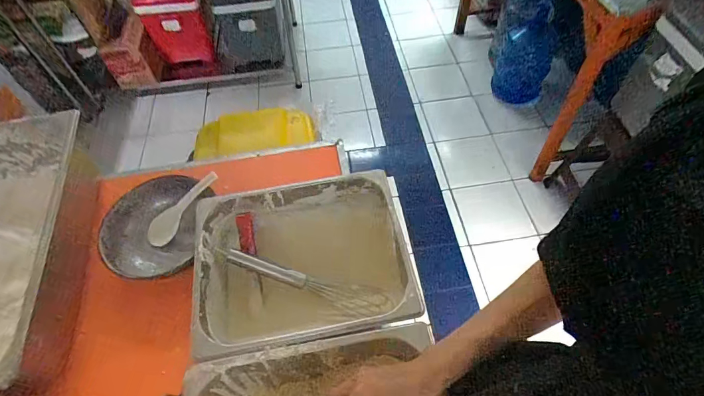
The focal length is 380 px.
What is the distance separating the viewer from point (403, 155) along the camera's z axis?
6.015ft

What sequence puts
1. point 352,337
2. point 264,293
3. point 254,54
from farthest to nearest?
point 254,54 → point 264,293 → point 352,337

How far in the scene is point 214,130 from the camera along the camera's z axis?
127.8 centimetres

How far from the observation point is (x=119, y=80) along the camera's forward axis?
2.080 meters

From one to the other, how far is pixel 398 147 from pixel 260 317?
1349mm

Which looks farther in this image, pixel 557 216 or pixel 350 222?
pixel 557 216

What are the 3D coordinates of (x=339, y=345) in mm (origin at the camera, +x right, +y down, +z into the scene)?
(-16, 195, 510)

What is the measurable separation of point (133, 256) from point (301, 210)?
1.119 feet

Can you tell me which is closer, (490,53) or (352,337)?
(352,337)

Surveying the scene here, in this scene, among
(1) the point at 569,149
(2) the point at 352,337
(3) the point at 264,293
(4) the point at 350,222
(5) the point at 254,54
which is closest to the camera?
(2) the point at 352,337

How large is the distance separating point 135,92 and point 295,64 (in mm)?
904

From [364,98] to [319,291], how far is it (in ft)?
5.451

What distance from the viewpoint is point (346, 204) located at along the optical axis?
27.53 inches

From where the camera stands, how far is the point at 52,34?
2.073 meters

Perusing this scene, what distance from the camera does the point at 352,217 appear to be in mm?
724

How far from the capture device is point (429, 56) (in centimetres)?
234.6

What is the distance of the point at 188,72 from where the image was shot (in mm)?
2276

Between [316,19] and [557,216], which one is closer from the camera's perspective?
[557,216]

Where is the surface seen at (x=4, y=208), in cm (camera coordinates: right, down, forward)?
(-78.5, 2.5, 87.0)

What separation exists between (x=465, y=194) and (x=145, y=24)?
1.896 m

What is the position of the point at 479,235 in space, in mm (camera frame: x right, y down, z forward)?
(662, 194, 1993)

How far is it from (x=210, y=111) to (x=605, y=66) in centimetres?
197.1

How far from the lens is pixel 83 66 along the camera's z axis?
2042mm
